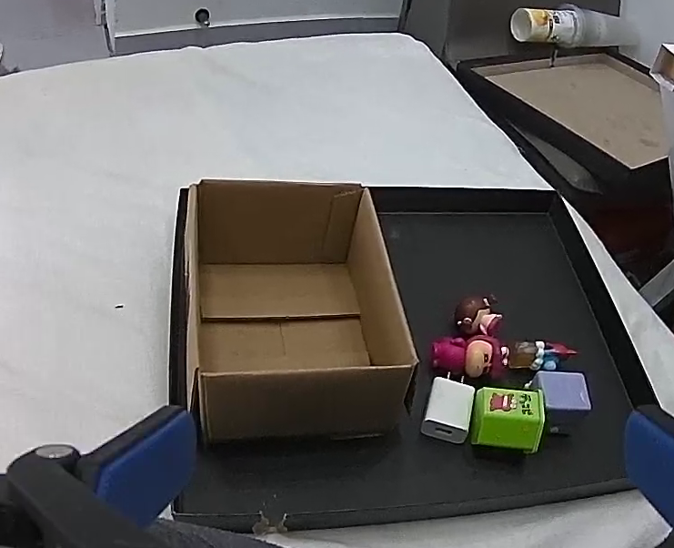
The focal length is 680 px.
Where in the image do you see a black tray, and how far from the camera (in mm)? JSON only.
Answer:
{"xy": [548, 280], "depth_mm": 665}

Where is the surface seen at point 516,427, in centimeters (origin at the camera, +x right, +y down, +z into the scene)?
(13.3, 11.7, 49.1)

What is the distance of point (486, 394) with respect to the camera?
50.9 centimetres

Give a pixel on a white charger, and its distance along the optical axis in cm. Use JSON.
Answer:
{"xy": [444, 410], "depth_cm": 52.2}

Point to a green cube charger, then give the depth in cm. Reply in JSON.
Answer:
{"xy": [509, 419], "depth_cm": 49.0}

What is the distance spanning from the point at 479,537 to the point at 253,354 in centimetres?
23.0

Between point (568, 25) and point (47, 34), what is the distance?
5.214 ft

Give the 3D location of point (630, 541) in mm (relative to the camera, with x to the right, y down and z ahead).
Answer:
(225, 213, 468)

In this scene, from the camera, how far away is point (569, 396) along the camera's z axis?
1.699 ft

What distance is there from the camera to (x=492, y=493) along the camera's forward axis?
0.493m

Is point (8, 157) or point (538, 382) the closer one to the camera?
point (538, 382)

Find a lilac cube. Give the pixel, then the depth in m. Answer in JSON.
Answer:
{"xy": [564, 394], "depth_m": 0.519}

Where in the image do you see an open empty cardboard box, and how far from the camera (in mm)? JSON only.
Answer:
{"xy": [289, 317], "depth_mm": 580}

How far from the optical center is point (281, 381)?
0.436 meters

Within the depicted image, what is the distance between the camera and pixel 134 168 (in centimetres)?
73.2

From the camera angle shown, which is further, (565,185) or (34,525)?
(565,185)

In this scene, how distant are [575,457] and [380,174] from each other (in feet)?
1.285

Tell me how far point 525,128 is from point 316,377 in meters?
0.617

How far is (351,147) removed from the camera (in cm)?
80.0

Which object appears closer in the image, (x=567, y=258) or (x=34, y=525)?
(x=34, y=525)

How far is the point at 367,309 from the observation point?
0.568 meters

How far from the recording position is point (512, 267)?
673 mm
